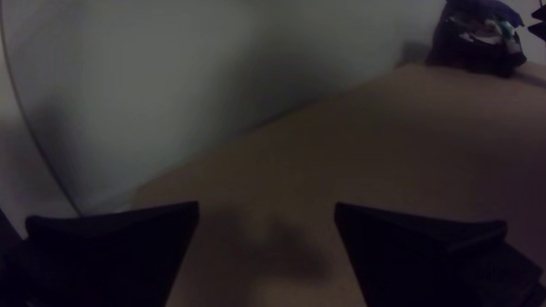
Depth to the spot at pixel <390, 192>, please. 0.221 meters from the camera.
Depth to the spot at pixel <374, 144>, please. 0.306 meters from the camera.
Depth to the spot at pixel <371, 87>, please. 0.502 meters from the camera.
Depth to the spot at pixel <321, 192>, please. 0.259 meters from the camera.
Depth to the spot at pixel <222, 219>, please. 0.272 meters from the camera.
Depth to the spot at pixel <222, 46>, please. 0.584 meters from the camera.
